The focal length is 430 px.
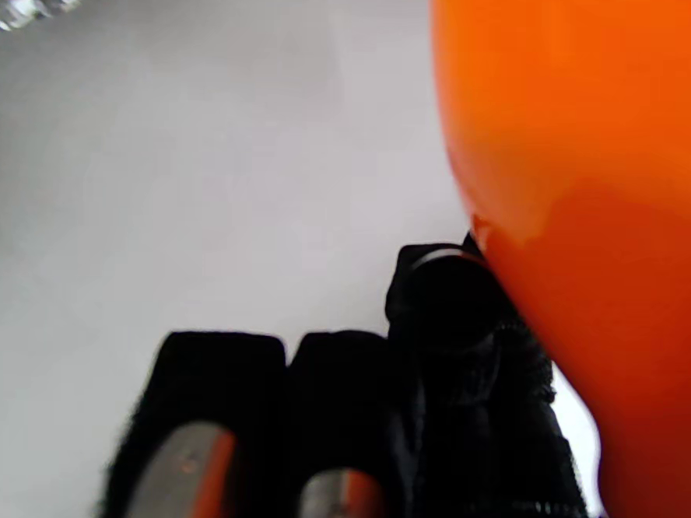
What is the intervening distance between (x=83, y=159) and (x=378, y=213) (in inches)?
7.24

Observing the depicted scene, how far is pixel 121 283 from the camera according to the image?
27.6cm

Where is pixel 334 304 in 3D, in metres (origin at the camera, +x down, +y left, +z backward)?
(0.031, 0.006, -0.293)

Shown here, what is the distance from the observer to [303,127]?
28.4cm

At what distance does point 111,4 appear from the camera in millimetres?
268

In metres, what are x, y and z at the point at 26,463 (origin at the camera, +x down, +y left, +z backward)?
(0.124, 0.192, -0.276)

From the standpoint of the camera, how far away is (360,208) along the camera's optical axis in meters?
0.292

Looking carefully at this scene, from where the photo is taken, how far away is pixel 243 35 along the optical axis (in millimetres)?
277

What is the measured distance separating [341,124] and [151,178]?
0.125 m

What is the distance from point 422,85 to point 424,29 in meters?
0.039

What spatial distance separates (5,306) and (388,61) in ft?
0.927

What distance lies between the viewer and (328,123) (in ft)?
0.938

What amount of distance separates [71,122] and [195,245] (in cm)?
10.1

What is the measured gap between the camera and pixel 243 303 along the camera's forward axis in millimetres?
285

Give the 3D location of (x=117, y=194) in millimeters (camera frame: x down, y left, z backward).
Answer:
(-40, 138, -273)

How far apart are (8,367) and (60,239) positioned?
0.082 metres

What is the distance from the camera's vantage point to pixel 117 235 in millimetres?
275

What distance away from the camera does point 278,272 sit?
0.287m
